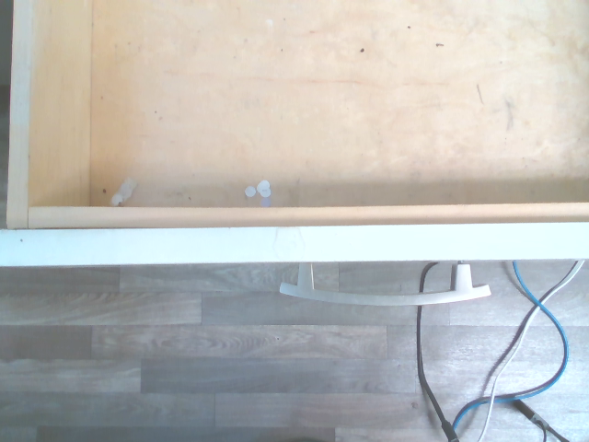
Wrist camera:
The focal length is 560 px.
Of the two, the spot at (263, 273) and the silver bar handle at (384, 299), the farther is the spot at (263, 273).
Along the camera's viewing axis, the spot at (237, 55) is 42 cm out.
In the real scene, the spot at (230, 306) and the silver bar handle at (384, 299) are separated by 77 cm, point to point.
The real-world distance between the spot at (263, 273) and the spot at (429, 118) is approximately 74 cm.
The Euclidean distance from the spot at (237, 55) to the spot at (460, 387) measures 89 cm.
